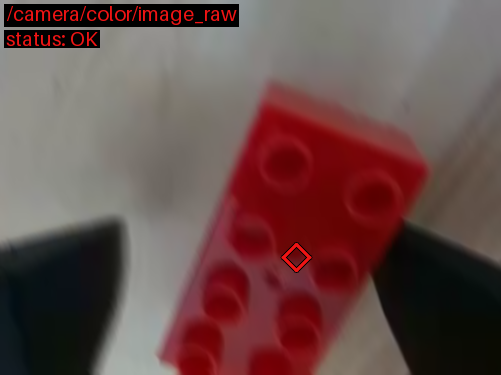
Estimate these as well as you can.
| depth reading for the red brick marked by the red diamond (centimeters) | 9 |
